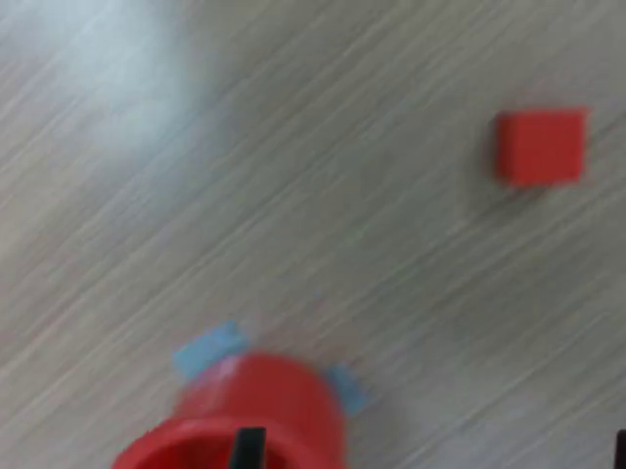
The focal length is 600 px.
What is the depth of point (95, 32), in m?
0.25
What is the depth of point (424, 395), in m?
0.27
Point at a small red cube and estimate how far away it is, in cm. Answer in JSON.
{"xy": [540, 141], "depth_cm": 21.8}
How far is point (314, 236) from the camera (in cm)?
25.8
